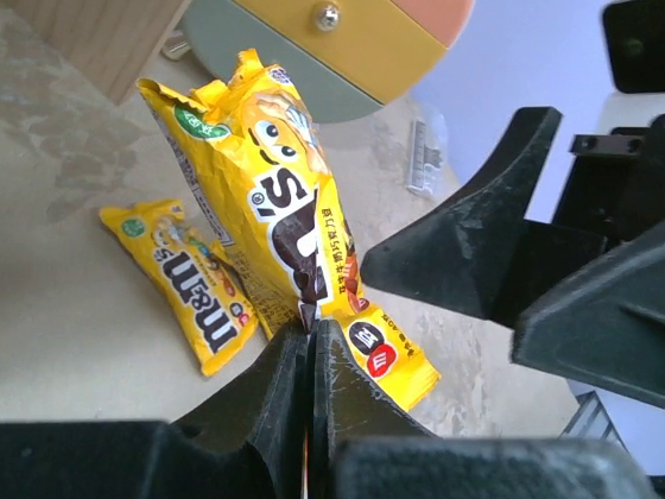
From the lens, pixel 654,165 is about 18.7 cm away.
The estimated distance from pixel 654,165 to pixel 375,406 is 16.3 cm.
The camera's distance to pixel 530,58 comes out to 68.9 cm.
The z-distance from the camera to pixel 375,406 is 8.4 cm.
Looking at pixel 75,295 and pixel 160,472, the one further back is pixel 75,295.
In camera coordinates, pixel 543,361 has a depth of 12.5 cm.
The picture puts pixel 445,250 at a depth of 20.5 cm.
